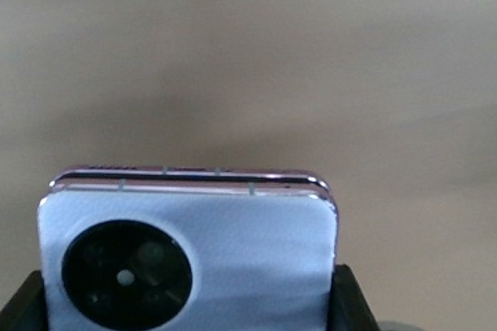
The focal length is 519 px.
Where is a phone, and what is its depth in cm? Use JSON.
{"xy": [189, 290], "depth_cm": 13.4}
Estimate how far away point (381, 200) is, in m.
0.261
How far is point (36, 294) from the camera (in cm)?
13.6
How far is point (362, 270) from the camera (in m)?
0.275
